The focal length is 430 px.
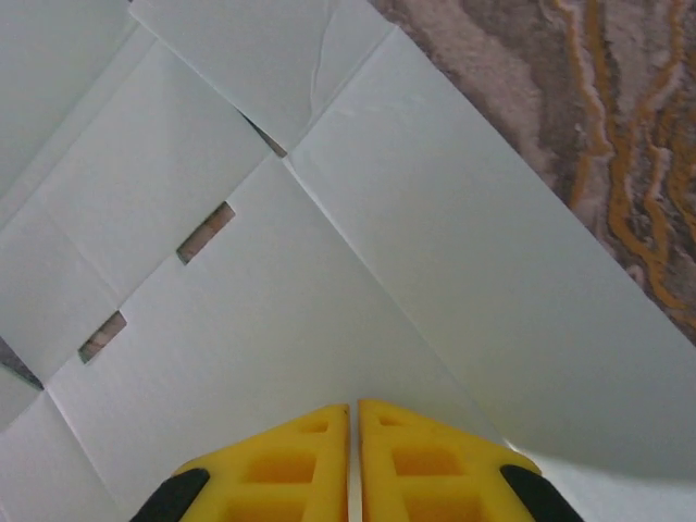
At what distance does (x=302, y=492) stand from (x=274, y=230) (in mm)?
61

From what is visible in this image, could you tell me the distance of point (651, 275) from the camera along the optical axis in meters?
0.08

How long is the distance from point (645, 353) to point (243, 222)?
0.302ft

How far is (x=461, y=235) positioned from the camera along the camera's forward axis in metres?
0.09

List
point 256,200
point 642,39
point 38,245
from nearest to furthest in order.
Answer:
point 642,39 < point 256,200 < point 38,245

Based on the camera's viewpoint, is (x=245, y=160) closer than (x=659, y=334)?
No

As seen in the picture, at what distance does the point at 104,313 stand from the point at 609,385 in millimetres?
128

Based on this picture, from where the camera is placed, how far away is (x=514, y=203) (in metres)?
0.09

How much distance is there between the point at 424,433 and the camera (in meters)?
0.07

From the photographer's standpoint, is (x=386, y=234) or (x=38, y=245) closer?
(x=386, y=234)

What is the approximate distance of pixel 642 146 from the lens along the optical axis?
3.20 inches

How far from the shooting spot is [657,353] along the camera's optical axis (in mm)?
82

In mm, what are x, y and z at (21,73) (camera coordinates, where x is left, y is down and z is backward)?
(97, -56, -125)

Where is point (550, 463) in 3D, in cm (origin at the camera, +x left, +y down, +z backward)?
(-4.2, 4.2, -8.8)

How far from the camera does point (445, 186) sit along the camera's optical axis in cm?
9.2

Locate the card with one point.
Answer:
[272, 303]

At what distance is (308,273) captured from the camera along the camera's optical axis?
0.333ft
